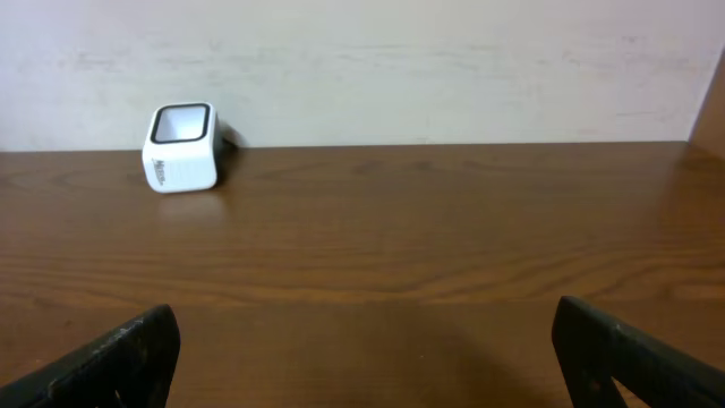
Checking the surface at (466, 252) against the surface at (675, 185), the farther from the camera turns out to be the surface at (675, 185).
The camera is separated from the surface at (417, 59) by 0.540 meters.
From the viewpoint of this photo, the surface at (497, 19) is 0.512 meters away.
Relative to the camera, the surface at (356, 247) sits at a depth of 0.385 meters.
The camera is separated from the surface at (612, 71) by 0.550 meters.
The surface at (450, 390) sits 0.251 meters from the camera.
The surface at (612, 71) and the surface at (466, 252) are 0.407 meters apart.
